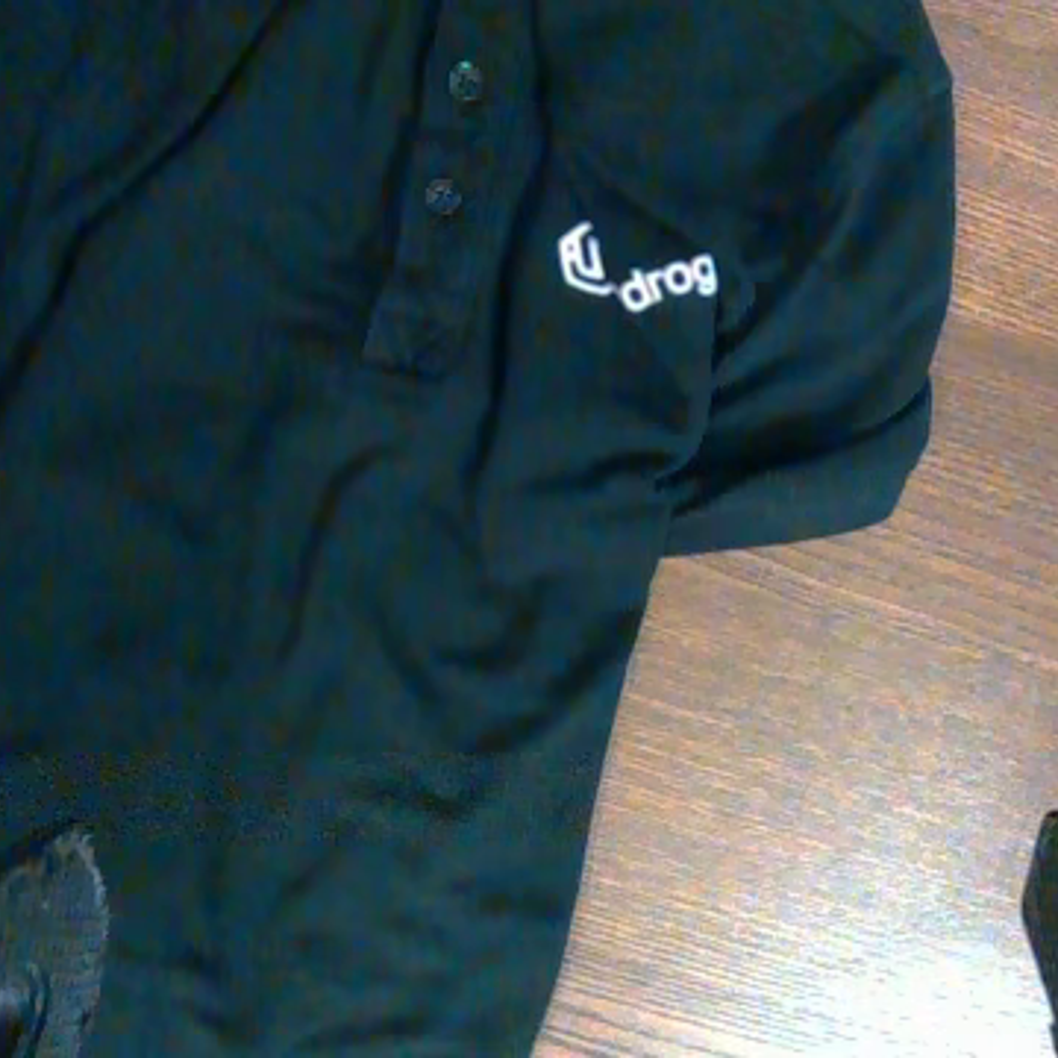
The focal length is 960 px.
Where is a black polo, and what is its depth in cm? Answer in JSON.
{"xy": [398, 310], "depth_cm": 28.5}
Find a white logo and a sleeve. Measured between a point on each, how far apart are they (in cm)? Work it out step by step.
White logo: pixel (683, 277), depth: about 28.5 cm
Sleeve: pixel (809, 454), depth: about 29.4 cm
Difference across the image: about 6.5 cm
Depth difference = 29.4 - 28.5 = 0.9 cm
Total distance = sqrt(difference across the image^2 + depth difference^2) = sqrt(6.5^2 + 0.9^2) = 6.6 cm
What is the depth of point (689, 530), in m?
0.30
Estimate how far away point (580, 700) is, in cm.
30.2
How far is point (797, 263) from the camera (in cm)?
28.5
